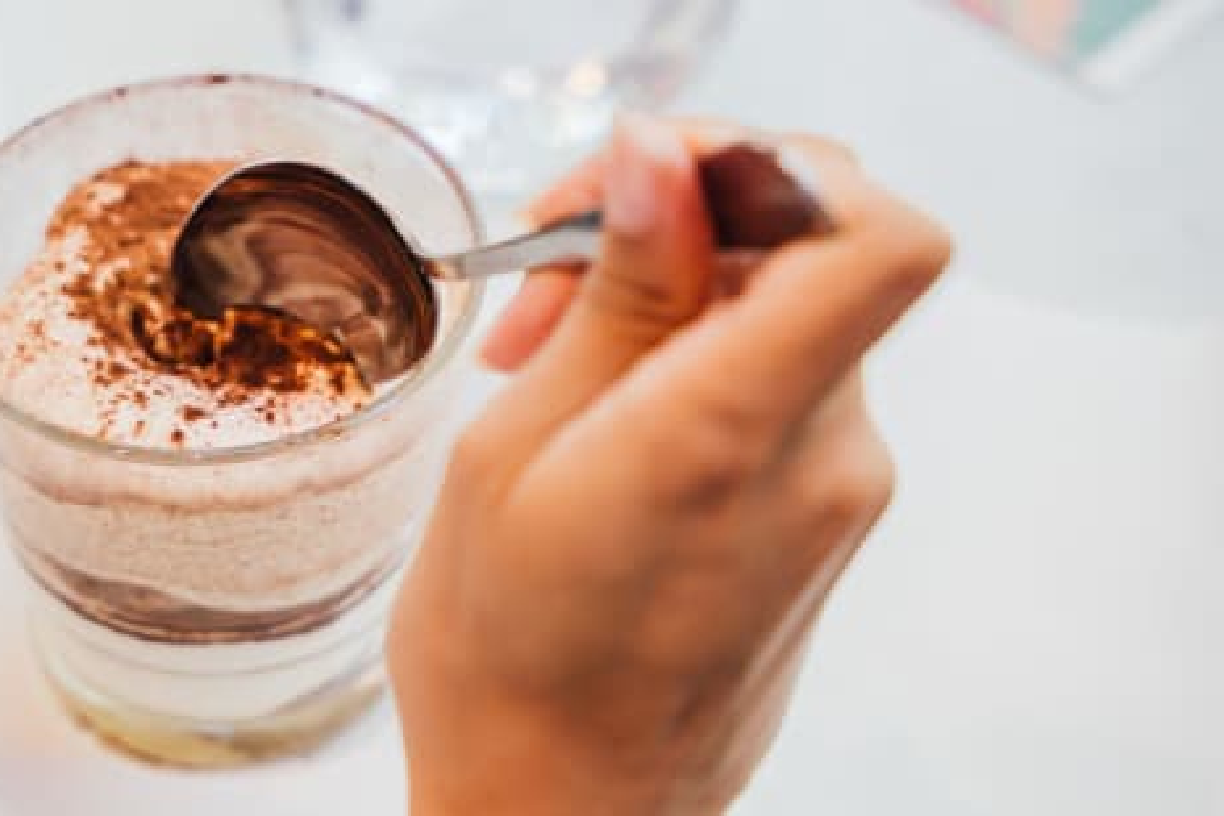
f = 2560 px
**Estimate how far from the lens the glass cup located at <206, 530> is.
[A] 22.7 inches
[B] 14.0 inches
[C] 36.8 inches
[D] 59.5 inches**
B

**What distance is the dessert glass base located at <211, 685> from the camera at?
[A] 15.3 inches
[B] 8.6 inches**
A

**Which one's nearer, pixel <969, 446> or pixel <146, 332>?
[A] pixel <969, 446>
[B] pixel <146, 332>**
B

**How far away from the viewer does the glass rim located at <204, 454> sit?
[A] 39.0 inches
[B] 13.4 inches
[C] 66.4 inches
[D] 22.8 inches**
B

**Say the depth of the spoon located at <393, 277>.
[A] 7.2 inches
[B] 14.0 inches**
B

**depth of pixel <77, 490>
[A] 8.2 inches
[B] 13.9 inches**
B

